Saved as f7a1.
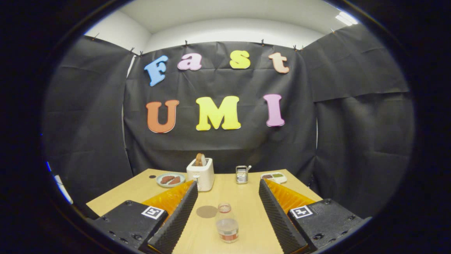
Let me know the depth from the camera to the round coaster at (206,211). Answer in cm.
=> 41.2 centimetres
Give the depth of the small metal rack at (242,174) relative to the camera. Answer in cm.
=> 71.9 centimetres
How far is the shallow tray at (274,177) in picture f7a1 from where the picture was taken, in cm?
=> 71.8 centimetres
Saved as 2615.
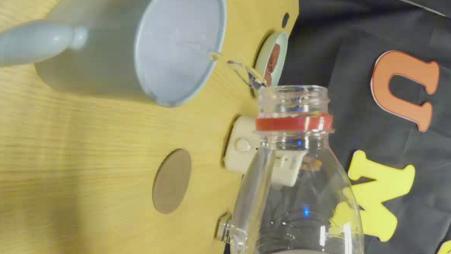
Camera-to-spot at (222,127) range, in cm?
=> 53.7 centimetres
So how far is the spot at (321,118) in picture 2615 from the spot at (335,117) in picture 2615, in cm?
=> 82.4 centimetres
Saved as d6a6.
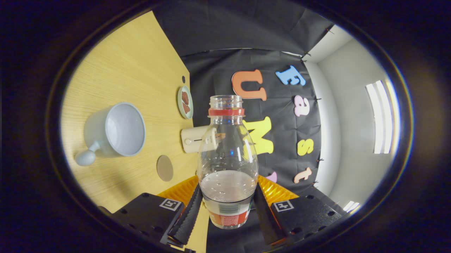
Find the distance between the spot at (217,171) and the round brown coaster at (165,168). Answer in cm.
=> 32.8 centimetres
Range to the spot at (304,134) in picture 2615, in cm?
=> 9.1 centimetres
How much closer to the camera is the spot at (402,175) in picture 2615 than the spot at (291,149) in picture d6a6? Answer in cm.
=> 25.9 centimetres
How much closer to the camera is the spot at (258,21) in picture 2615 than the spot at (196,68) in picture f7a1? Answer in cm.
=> 51.6 centimetres
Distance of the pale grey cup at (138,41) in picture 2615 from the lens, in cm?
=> 10.6 centimetres
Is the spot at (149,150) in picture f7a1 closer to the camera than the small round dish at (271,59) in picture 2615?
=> no
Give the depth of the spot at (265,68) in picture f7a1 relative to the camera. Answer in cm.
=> 102.8 centimetres
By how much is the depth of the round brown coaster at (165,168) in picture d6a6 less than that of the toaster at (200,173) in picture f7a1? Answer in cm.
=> 27.5 centimetres
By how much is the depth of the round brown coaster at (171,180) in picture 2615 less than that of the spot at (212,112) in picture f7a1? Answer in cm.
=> 64.6 centimetres
